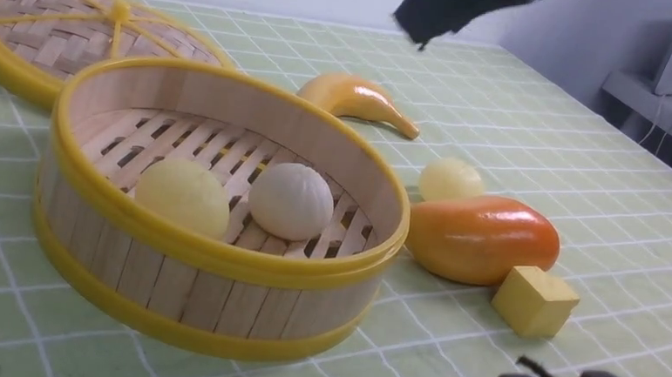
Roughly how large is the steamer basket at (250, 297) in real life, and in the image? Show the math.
True size ≈ 18.9 cm
Edge pixels: (52, 142), (378, 282)
Apparent size = √((378 - 52)² + (282 - 142)²) = 355 px
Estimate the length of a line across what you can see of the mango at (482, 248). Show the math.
True size ≈ 6.1 cm
Edge pixels: (482, 196), (482, 285)
Apparent size = 285 - 196 = 89 px
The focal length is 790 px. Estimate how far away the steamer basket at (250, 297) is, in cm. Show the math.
Depth = focal length · true size / apparent size = 790 · 18.9 / 355 = 42.1 cm
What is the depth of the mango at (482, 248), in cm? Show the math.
Depth = focal length · true size / apparent size = 790 · 6.1 / 89 = 54.1 cm
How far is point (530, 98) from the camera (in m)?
0.981
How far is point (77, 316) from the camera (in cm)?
39.8
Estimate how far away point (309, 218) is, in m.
0.450
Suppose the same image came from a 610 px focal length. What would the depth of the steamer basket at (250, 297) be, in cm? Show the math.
Depth = focal length · true size / apparent size = 610 · 18.9 / 355 = 32.5 cm
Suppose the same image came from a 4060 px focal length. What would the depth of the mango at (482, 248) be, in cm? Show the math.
Depth = focal length · true size / apparent size = 4060 · 6.1 / 89 = 278.3 cm
